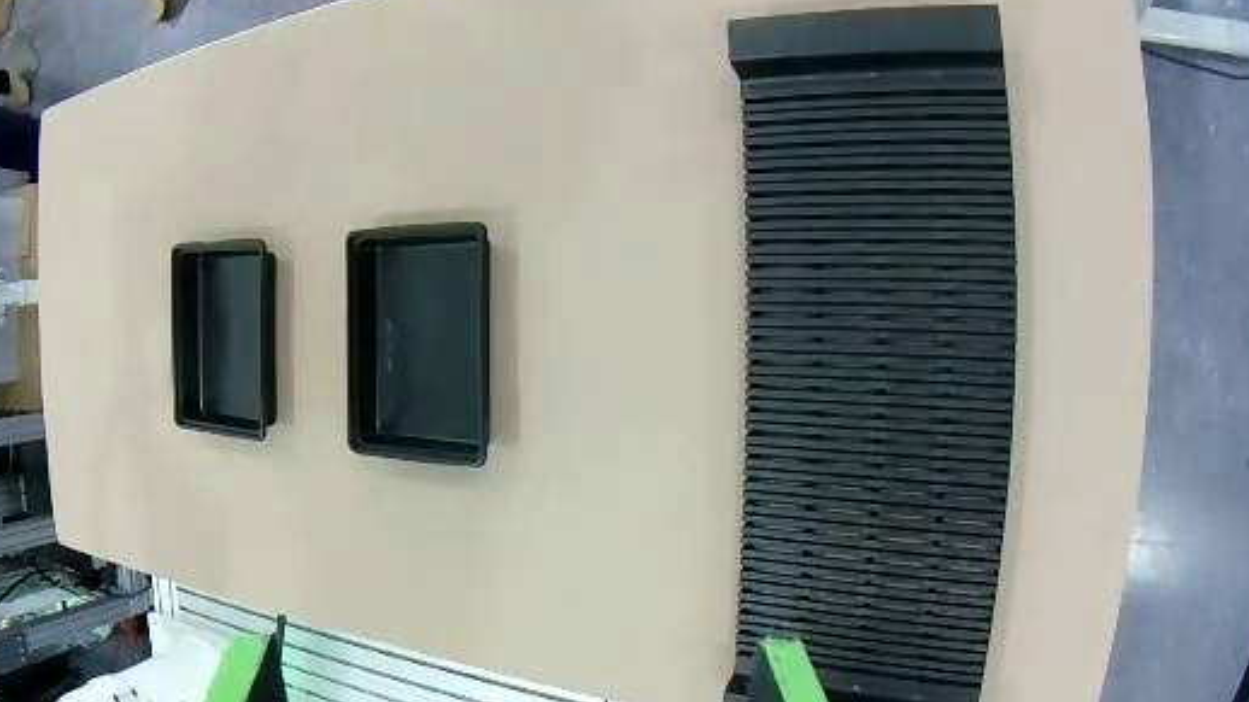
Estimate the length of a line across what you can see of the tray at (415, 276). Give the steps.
True size ~ 18.8 cm
Edge pixels: (418, 227), (418, 459)
Apparent size = 459 - 227 = 232 px
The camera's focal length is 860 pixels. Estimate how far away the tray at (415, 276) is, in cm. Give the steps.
Distance from the camera = focal length * true size / apparent size = 860 * 18.8 / 232 = 69.7 cm
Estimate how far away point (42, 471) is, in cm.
234.6
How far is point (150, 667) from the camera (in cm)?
107.7
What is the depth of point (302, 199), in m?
0.773
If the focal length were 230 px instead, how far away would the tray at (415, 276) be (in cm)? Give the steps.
Distance from the camera = focal length * true size / apparent size = 230 * 18.8 / 232 = 18.6 cm
